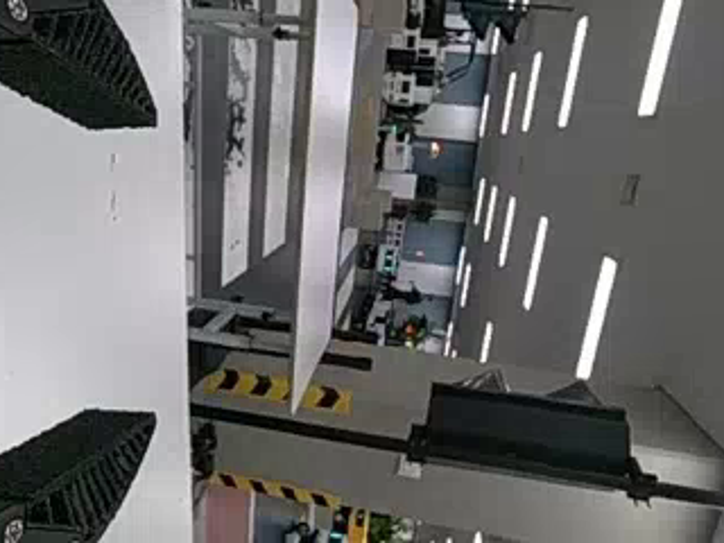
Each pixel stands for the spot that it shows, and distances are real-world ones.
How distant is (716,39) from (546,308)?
3.35 meters

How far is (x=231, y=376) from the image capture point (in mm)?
2774

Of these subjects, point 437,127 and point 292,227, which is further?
point 437,127

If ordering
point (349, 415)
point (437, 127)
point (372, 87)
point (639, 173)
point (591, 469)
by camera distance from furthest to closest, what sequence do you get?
1. point (437, 127)
2. point (372, 87)
3. point (639, 173)
4. point (349, 415)
5. point (591, 469)

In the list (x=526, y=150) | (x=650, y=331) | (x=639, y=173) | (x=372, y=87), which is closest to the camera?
(x=650, y=331)

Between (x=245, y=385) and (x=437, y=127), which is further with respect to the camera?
(x=437, y=127)

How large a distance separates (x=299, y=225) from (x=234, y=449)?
2020mm

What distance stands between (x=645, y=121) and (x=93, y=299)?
4.47m

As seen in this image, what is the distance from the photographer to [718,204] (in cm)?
287.6

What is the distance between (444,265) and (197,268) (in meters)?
11.87

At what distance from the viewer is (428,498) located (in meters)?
2.71

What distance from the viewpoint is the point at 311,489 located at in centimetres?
278.9

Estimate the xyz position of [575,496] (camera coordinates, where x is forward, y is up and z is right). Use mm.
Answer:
(2604, -1178, 1114)

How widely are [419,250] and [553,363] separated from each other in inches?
326.32

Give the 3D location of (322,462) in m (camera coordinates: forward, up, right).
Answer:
(2.747, -1.075, -0.225)

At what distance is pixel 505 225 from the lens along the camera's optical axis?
885.7cm

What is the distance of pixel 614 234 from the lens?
167.65 inches

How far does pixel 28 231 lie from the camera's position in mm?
350

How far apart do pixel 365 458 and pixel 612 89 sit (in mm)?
4209

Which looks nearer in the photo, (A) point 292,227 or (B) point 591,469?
(B) point 591,469

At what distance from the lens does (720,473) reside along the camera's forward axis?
8.102 feet

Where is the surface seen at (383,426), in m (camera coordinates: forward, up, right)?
(2.666, -0.840, 0.113)

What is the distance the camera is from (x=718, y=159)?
293.8cm
